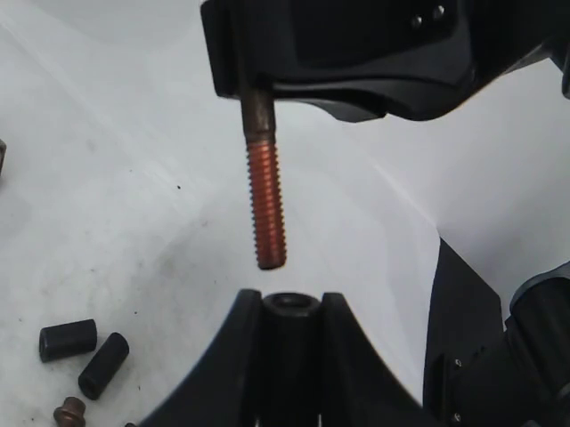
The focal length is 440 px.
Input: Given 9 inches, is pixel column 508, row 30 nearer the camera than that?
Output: yes
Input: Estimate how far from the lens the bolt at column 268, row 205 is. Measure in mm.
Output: Looking through the camera, the bolt at column 268, row 205 is about 104 millimeters away.
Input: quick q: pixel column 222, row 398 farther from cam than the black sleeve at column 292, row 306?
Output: no
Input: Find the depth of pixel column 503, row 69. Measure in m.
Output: The distance between the lens and pixel column 503, row 69 is 0.124 meters.
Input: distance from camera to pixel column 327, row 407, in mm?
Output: Pixel column 327, row 407 is at a depth of 101 millimeters.
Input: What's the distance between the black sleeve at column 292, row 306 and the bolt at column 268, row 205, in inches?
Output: As the crow flies, the black sleeve at column 292, row 306 to the bolt at column 268, row 205 is 1.0 inches.
